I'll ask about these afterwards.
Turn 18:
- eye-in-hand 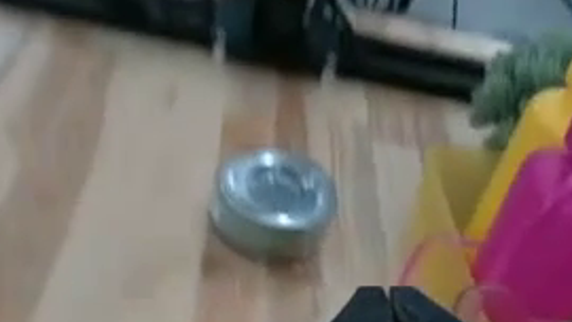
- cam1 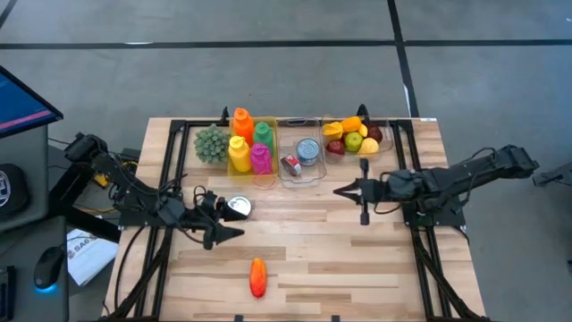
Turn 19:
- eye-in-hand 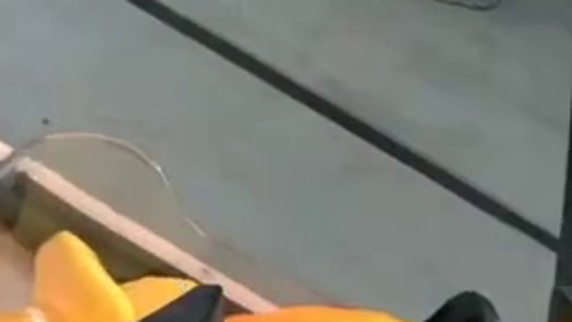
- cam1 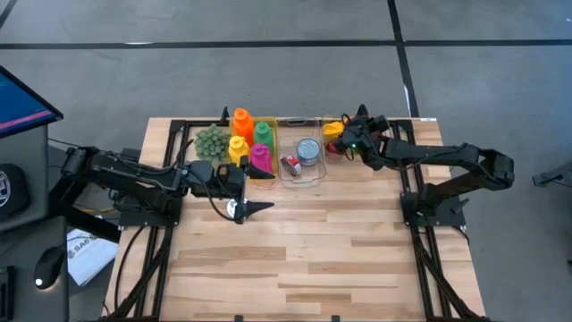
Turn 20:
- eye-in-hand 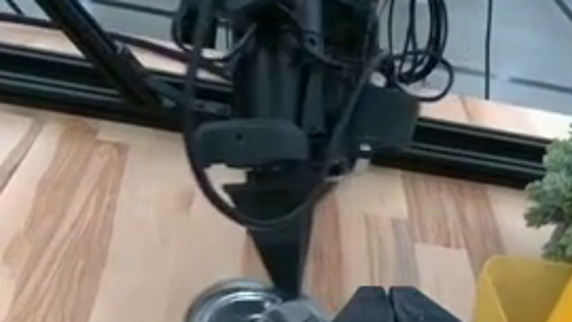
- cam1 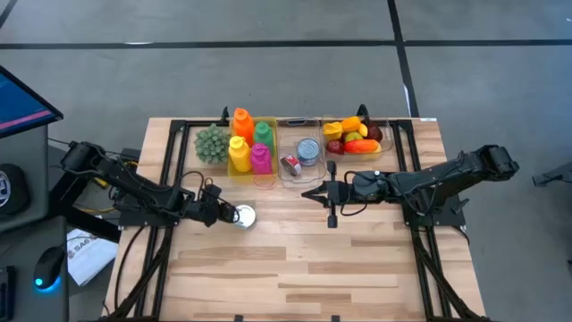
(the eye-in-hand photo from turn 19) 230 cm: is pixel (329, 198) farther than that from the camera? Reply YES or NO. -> NO.
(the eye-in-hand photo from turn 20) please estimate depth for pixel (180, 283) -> Looks like 45.8 cm.
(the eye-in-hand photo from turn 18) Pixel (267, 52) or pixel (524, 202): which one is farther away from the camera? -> Pixel (267, 52).
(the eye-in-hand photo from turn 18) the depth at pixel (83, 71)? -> Its depth is about 60.4 cm.
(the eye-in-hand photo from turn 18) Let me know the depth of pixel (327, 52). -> Roughly 67.4 cm.
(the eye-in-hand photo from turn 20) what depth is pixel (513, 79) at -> Somewhere near 308.8 cm.
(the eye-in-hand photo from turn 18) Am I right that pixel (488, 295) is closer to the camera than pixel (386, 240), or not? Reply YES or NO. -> YES.
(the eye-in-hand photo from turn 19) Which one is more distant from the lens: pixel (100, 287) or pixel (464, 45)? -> Pixel (464, 45) is deeper.
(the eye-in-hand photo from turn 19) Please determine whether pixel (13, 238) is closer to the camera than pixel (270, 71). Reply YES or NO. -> YES.
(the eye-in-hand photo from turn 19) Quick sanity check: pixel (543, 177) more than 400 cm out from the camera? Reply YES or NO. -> NO.
